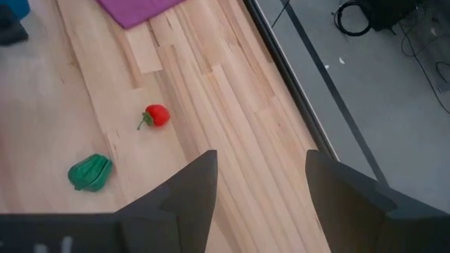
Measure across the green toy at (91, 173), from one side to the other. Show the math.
Actual size ≈ 4.8 cm
Opposite edges: (84, 160), (100, 188)
Size in pixels = sqrt((100 - 84)^2 + (188 - 160)^2) = 32 px
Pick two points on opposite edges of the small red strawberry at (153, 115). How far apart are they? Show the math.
Actual size ≈ 4.4 cm
Opposite edges: (143, 117), (169, 113)
Size in pixels = sqrt((169 - 143)^2 + (117 - 113)^2) = 26 px
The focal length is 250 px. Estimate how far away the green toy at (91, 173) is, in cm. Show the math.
Distance from the camera = focal length * actual size / size in pixels = 250 * 4.8 / 32 = 37.5 cm
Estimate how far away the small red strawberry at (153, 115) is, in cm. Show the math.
Distance from the camera = focal length * actual size / size in pixels = 250 * 4.4 / 26 = 42.3 cm
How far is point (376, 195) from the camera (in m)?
0.07
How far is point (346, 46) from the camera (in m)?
2.04
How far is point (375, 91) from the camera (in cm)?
199.5
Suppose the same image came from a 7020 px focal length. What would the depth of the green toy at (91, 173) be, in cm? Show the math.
Distance from the camera = focal length * actual size / size in pixels = 7020 * 4.8 / 32 = 1053.0 cm
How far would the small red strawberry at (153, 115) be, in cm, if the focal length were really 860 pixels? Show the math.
Distance from the camera = focal length * actual size / size in pixels = 860 * 4.4 / 26 = 145.5 cm
